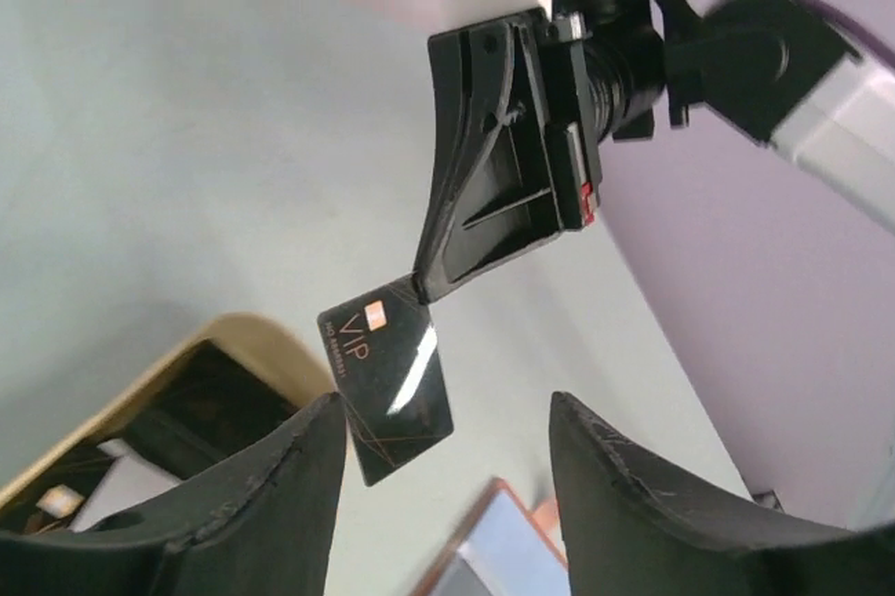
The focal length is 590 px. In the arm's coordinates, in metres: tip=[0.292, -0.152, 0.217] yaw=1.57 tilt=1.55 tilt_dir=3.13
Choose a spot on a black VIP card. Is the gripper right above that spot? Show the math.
Black VIP card: at (378, 331)
Where the gripper would land: (166, 583)
Gap right in the picture ≈ 0.020 m
Gap up in the picture ≈ 0.076 m
Picture right, in the arm's axes = (cos(yaw), sin(yaw)) = (cos(1.57), sin(1.57)) = (0.001, 1.000)
Picture up, in the arm's axes = (-sin(yaw), cos(yaw)) = (-1.000, 0.001)
Move = gap right × picture right + gap up × picture up = 0.020 × (0.001, 1.000) + 0.076 × (-1.000, 0.001) = (-0.076, 0.020) m
Goal = tip + move = (0.292, -0.152) + (-0.076, 0.020) = (0.216, -0.132) m
Distance to move = √((-0.076)² + 0.020²) = 0.079 m
Lined up (within 0.02 m)? 0.079 ≥ 0.02, so no
